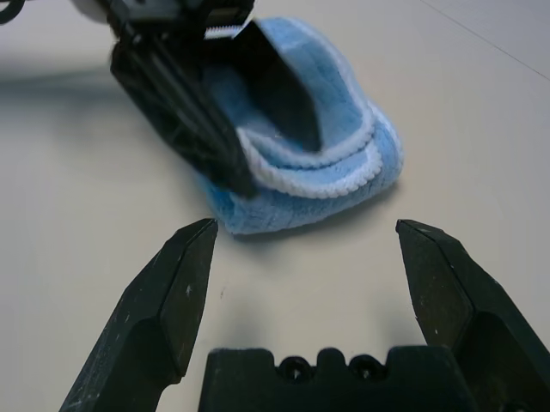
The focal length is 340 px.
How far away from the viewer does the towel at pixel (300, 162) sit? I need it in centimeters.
19.1
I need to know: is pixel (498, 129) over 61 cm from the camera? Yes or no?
No.
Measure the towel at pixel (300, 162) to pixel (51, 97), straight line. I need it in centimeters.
17.6
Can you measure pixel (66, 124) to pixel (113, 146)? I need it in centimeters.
3.6
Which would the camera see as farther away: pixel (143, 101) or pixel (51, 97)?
pixel (51, 97)
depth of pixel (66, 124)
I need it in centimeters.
21.6
